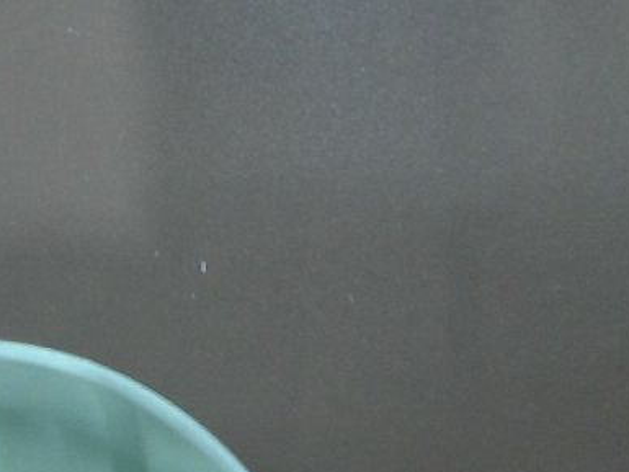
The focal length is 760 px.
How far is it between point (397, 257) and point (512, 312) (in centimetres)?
2.9

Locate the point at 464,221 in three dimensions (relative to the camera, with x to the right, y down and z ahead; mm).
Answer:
(36, -3, 185)

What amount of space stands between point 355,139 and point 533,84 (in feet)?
0.15

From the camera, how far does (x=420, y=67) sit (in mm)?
190

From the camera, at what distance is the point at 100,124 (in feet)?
0.63

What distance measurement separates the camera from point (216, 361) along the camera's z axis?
18.3 cm

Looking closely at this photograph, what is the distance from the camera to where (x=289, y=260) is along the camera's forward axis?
7.31 inches

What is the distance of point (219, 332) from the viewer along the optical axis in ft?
0.60

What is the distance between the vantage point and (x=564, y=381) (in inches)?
7.08

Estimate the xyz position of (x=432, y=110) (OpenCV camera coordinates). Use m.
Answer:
(0.029, -0.031, 0.189)

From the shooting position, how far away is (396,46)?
19.1cm

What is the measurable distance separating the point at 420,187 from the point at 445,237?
0.01 m

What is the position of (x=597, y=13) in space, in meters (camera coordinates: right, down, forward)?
(0.068, -0.054, 0.190)

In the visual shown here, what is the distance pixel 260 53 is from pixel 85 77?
0.151 ft

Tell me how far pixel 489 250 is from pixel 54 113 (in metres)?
0.12

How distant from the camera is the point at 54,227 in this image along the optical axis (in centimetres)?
18.9

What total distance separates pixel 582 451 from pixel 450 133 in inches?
3.16

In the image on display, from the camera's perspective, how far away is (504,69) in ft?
0.62
